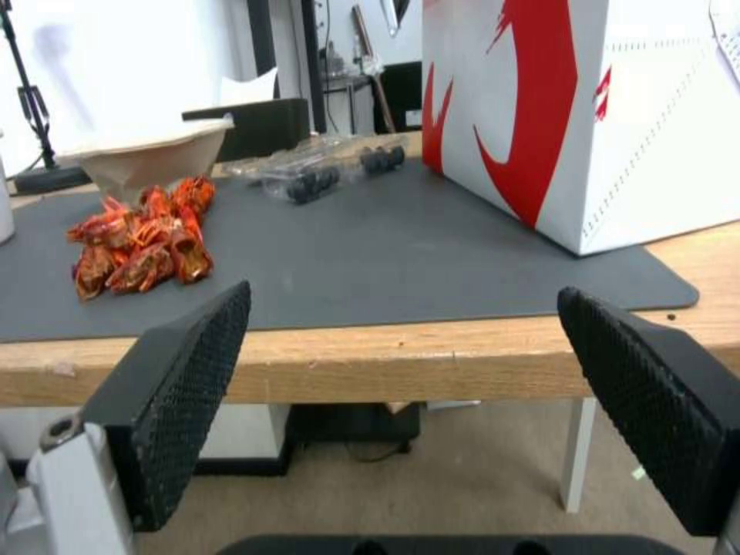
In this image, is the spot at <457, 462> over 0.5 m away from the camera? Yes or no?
yes
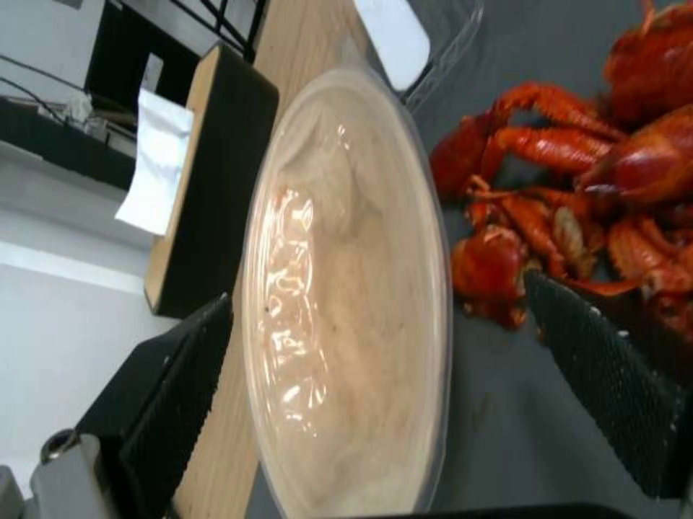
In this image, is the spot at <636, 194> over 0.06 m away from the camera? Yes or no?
yes
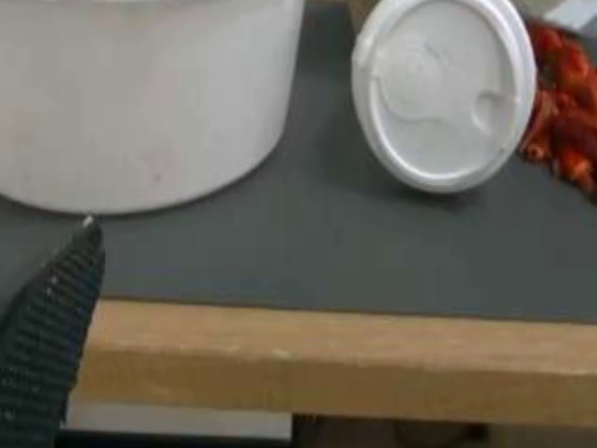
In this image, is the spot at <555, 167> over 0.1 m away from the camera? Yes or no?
yes
